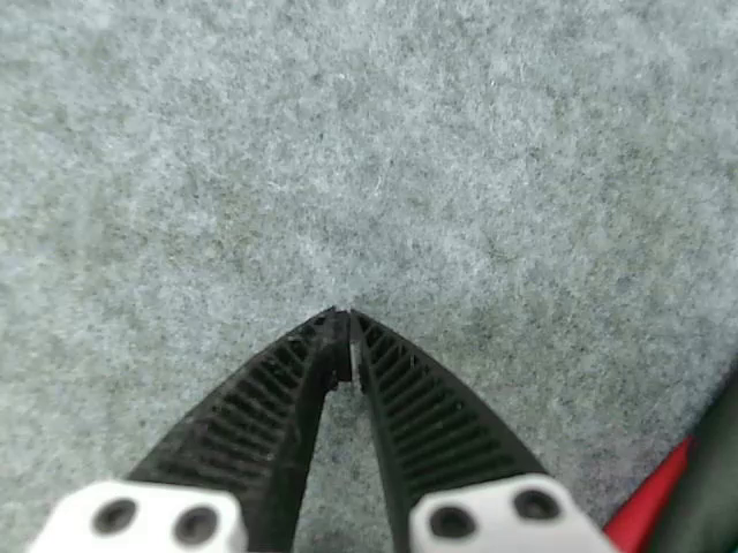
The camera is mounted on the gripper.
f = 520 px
How far off is the spot at <385, 385> from whoever took this picture?
10.7 centimetres
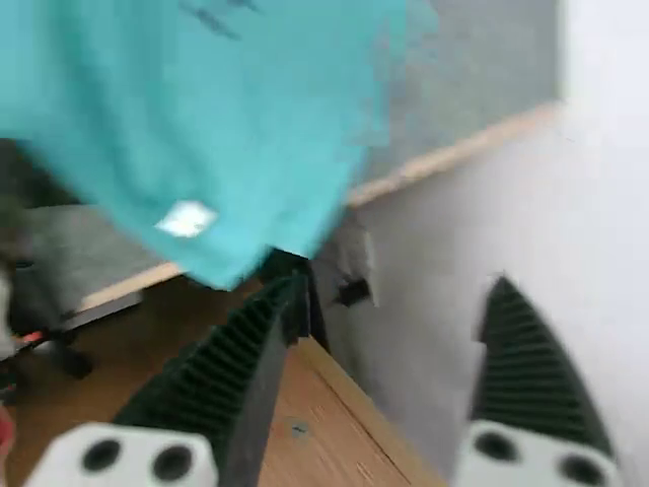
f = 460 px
How far off is the spot at <493, 258> from whoever took this picture?
57.6 centimetres
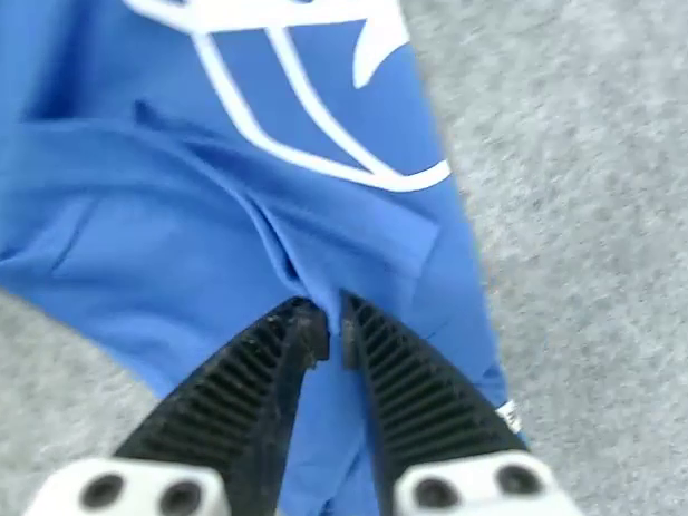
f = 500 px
How far off is the spot at <238, 233> from whoever took this picture?
16.1 centimetres
